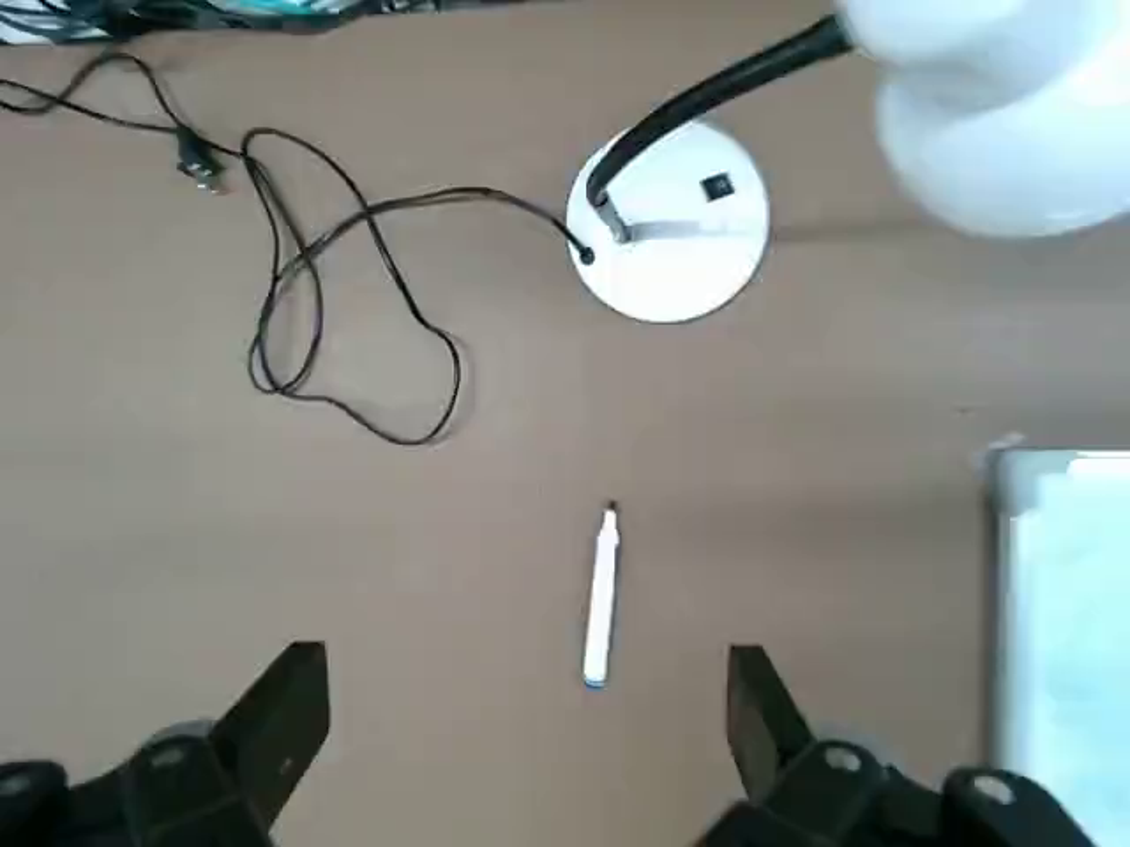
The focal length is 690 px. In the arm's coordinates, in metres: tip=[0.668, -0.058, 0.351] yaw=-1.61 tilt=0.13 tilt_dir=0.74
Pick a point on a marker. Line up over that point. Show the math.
Marker: pixel (601, 595)
Going straight down, the gripper lands at: (607, 485)
Gap right in the picture ≈ -0.004 m
Gap up in the picture ≈ -0.079 m
Picture right, in the arm's axes = (cos(yaw), sin(yaw)) = (cos(-1.61), sin(-1.61)) = (-0.039, -0.999)
Picture up, in the arm's axes = (-sin(yaw), cos(yaw)) = (0.999, -0.039)
Move = gap right * picture right + gap up * picture up = -0.004 * (-0.039, -0.999) + (-0.079) * (0.999, -0.039) = (-0.079, 0.007) m
Target = tip + move = (0.668, -0.058) + (-0.079, 0.007) = (0.589, -0.051) m
Length of the move = sqrt((-0.079)^2 + 0.007^2) = 0.079 m
Already lined up (within 0.02 m)? 0.079 >= 0.02, so no
